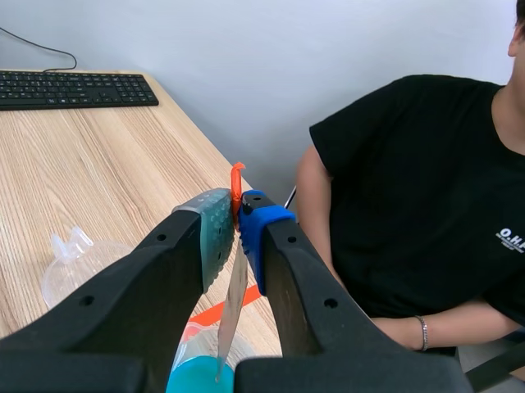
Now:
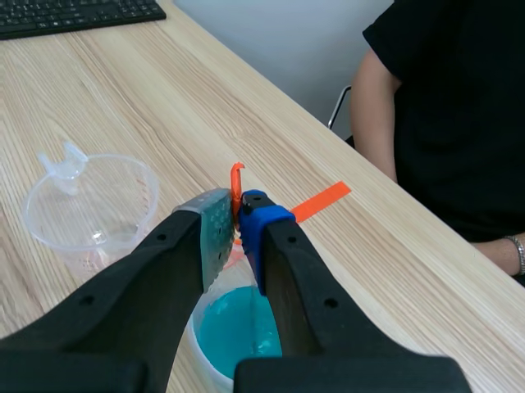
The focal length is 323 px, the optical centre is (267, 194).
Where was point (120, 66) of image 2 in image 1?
[114, 146]
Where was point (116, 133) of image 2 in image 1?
[106, 208]
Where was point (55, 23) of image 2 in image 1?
[62, 100]
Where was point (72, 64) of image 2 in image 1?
[73, 139]
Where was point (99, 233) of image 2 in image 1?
hidden
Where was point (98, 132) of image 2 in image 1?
[90, 206]
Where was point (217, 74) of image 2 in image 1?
[196, 163]
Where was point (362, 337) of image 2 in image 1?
on the gripper
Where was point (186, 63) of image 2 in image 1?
[171, 149]
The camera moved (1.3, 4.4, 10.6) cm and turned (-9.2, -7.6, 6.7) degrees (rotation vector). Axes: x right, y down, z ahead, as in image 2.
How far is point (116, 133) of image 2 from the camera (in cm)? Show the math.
Match in image 1: (106, 208)
Lens distortion: small
Corrected for the turn = (106, 208) rotated by (9.2, 7.6, -6.7) degrees = (156, 172)
Disparity in x = 156 − 116 = 40 px
Pixels from centre = 156 − 267 = -111 px
Depth = (focal length × move right − pixels from centre × move ahead) ÷ disparity = (323 × 1.3 − (-111) × 10.6) ÷ 40 = (419.9 − (-1176.6)) ÷ 40 = 1596.5 ÷ 40 = 39.9 cm
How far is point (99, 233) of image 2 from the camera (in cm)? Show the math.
Match in image 1: hidden, so can't triangulate
Depth by eye ≈ 31.1 cm
